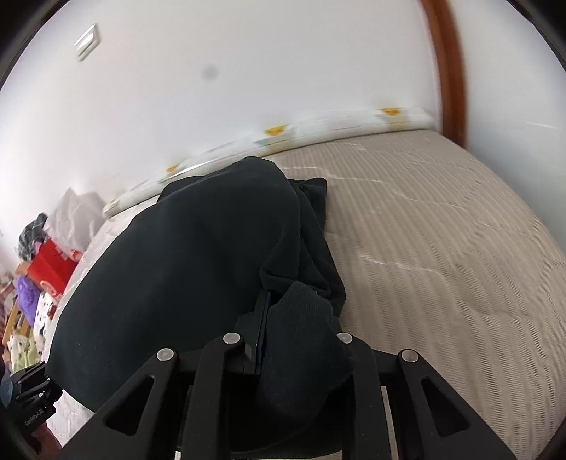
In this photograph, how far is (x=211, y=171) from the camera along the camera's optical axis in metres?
0.437

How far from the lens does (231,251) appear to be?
0.485 ft

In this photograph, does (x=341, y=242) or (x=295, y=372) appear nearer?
(x=295, y=372)

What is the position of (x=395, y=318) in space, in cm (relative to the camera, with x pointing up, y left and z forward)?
(-5.7, -8.0, 13.8)

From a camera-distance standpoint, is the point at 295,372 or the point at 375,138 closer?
the point at 295,372

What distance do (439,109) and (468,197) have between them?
14.37 inches

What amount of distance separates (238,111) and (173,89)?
16.9cm

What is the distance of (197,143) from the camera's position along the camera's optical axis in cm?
44.6

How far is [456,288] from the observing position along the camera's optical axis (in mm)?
138

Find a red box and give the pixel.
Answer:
(46, 265)

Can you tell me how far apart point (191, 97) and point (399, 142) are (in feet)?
1.453

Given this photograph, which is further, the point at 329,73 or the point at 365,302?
the point at 329,73

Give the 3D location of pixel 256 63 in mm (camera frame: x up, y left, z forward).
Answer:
(362, 59, 339)

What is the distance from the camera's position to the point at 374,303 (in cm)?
15.1

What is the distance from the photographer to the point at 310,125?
1.320 ft

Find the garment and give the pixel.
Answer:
(184, 269)

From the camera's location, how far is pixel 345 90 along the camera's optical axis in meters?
0.382

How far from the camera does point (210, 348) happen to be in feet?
0.233

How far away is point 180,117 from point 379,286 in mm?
509
